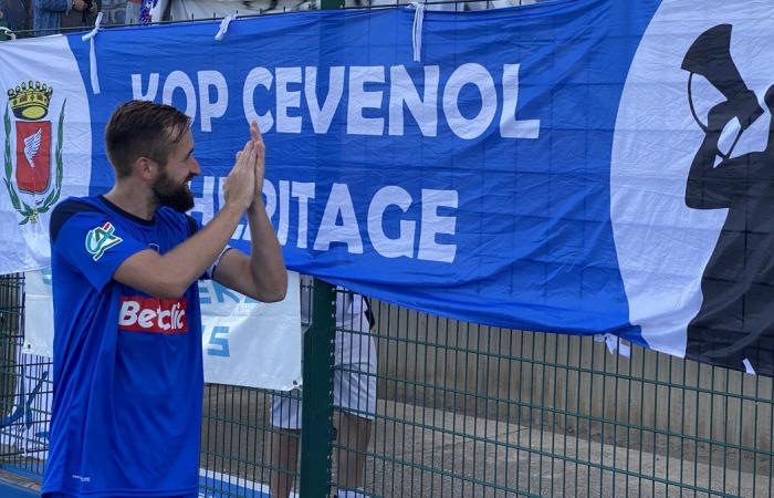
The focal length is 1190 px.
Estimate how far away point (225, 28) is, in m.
5.488
